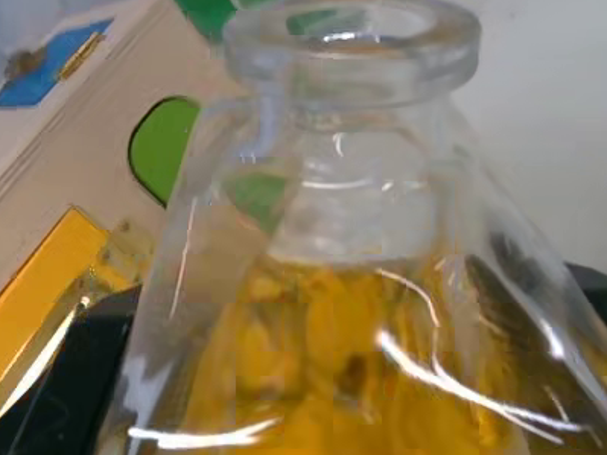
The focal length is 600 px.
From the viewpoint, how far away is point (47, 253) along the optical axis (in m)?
0.245

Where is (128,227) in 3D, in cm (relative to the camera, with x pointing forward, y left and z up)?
(26.9, 7.9, 0.0)

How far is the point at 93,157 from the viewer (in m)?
0.256

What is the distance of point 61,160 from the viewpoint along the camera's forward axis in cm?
24.8

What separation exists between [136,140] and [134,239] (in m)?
0.045

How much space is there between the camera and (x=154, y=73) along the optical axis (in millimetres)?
268

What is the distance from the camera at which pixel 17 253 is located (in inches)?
9.44

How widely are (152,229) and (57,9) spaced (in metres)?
0.179

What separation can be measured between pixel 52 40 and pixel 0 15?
0.048 metres

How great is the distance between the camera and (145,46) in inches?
10.36

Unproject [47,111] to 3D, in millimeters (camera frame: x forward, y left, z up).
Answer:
(249, 107, 49)

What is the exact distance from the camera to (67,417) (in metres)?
0.061

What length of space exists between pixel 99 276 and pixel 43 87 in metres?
0.092

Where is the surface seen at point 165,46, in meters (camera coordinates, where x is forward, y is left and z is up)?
(0.269, 0.062, 0.081)

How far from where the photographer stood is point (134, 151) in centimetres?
26.5

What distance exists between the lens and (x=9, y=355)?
0.236m
